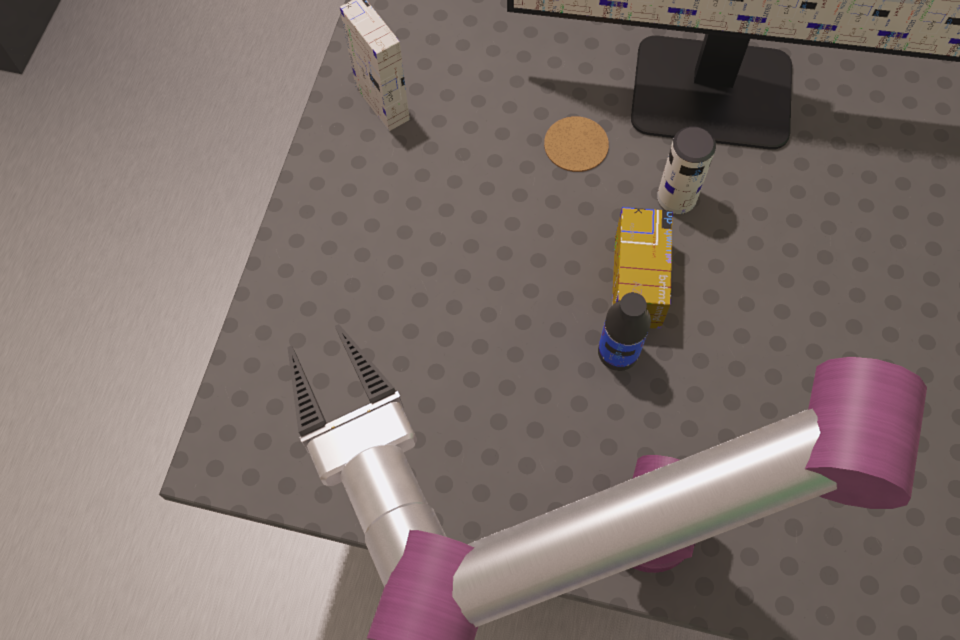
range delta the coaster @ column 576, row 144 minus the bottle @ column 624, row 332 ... 0.23 meters
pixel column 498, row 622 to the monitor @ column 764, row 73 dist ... 1.11 meters
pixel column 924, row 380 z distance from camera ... 1.23 meters
